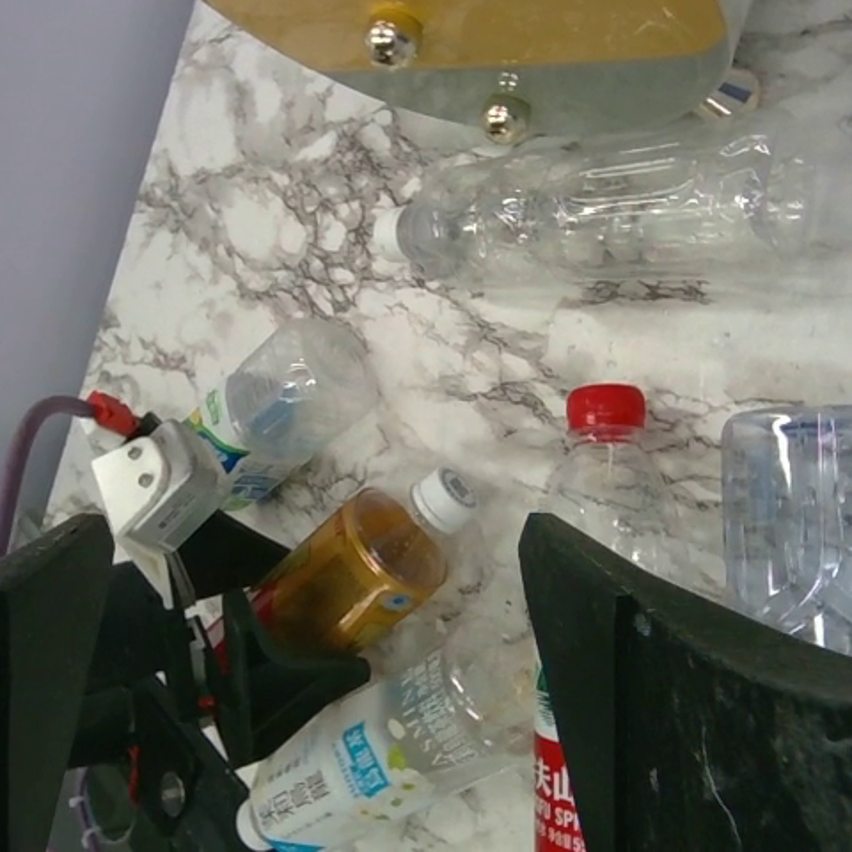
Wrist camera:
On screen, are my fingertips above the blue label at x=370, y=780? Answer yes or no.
Yes.
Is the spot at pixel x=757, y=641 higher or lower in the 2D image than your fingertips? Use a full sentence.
The spot at pixel x=757, y=641 is lower in the 2D image.
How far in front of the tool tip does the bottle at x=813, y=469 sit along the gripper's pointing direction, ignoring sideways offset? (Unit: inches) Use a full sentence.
Moving straight along its axis, the tool tip reaches the level of the bottle at x=813, y=469 after 3.0 inches.
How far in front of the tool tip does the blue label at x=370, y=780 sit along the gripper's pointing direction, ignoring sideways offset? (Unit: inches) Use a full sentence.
Moving straight along its axis, the tool tip reaches the level of the blue label at x=370, y=780 after 0.9 inches.
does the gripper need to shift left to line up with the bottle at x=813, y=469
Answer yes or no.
No.
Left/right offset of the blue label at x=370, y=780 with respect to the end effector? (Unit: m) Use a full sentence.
The horizontal offset in the image from the tool tip to the blue label at x=370, y=780 is 0.018 meters to the right.
